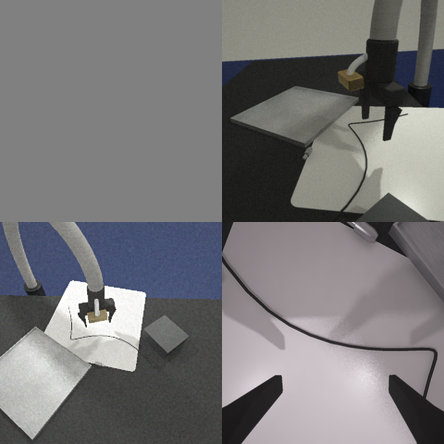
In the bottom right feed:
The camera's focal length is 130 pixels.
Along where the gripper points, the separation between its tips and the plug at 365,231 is 4.6 centimeters.
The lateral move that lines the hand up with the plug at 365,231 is 3.0 centimeters right.
